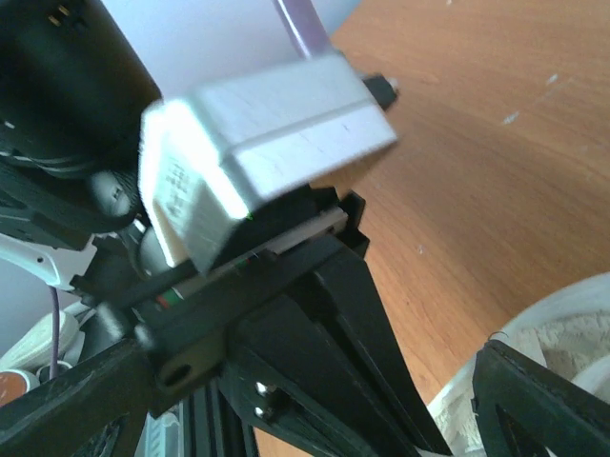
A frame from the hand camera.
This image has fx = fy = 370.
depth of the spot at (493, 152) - 11 inches
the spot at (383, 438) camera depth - 4 inches
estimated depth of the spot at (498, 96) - 12 inches
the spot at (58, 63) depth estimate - 4 inches
